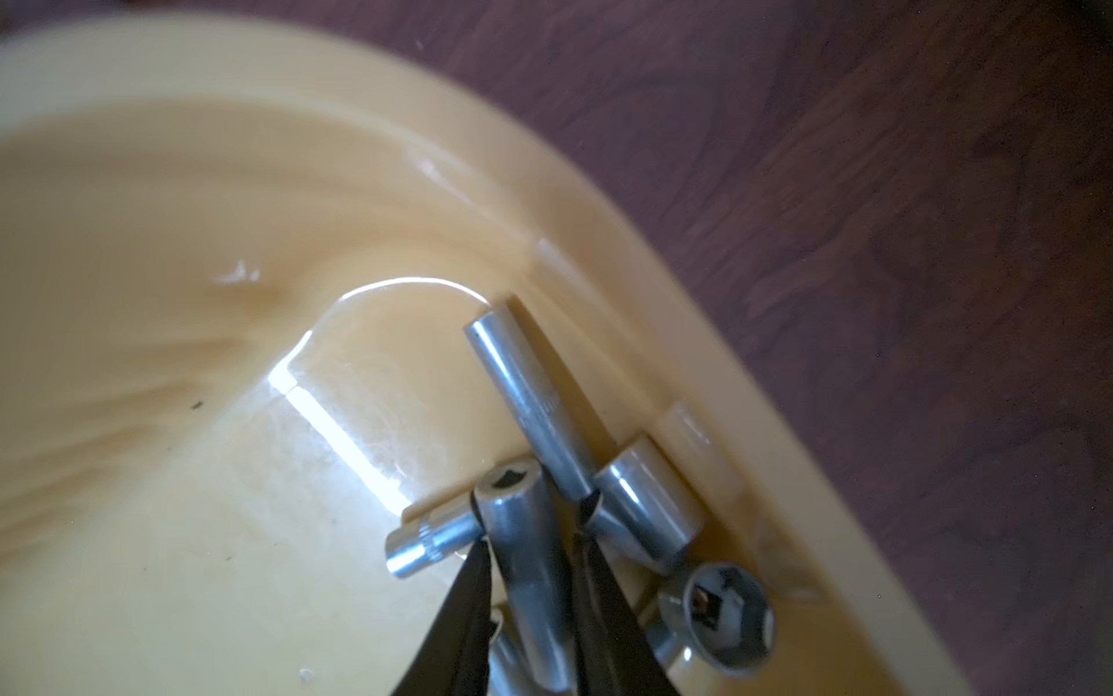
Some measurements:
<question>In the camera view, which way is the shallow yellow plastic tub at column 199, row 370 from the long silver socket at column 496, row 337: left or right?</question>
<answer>Left.</answer>
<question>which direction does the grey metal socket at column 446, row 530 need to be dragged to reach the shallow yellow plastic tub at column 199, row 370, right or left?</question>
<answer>Left.</answer>
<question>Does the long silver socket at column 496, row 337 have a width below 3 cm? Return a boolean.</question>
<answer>True</answer>
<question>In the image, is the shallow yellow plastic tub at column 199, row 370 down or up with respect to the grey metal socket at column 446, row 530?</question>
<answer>Up.</answer>
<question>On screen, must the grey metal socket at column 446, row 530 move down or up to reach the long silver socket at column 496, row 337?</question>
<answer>Up.</answer>
